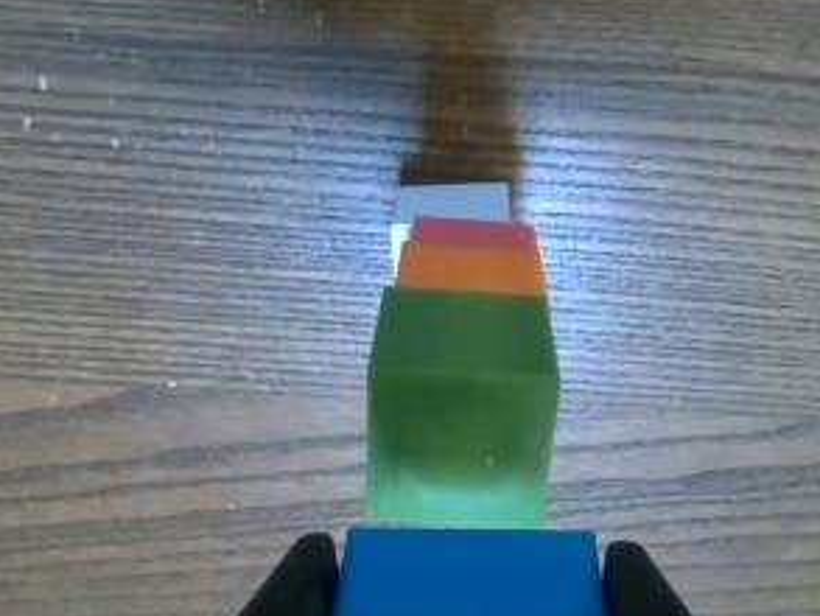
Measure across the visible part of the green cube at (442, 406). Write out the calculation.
True size ≈ 2.6 cm
Endpoints: (369, 405), (554, 410)
Apparent size = √((554 − 369)² + (410 − 405)²) = 185 px
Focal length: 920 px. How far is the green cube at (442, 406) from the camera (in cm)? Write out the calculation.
Distance = focal length × true size ÷ apparent size = 920 × 2.6 ÷ 185 = 12.9 cm
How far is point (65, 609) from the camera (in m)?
0.273
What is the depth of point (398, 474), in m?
0.130
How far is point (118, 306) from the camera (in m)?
0.231
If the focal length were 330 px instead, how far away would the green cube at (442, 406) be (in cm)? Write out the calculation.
Distance = focal length × true size ÷ apparent size = 330 × 2.6 ÷ 185 = 4.6 cm
